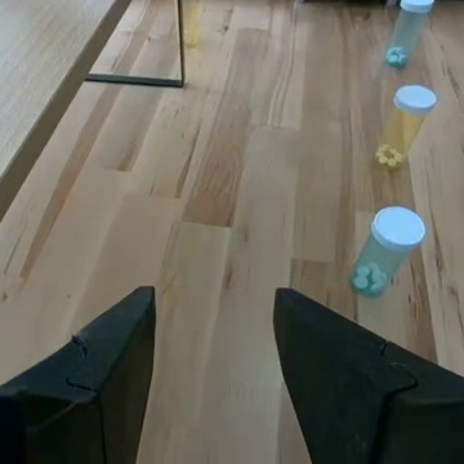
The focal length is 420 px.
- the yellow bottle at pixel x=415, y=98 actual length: 7 cm.
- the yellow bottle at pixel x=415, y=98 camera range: 29 cm.
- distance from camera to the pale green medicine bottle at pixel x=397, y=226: 23 cm.
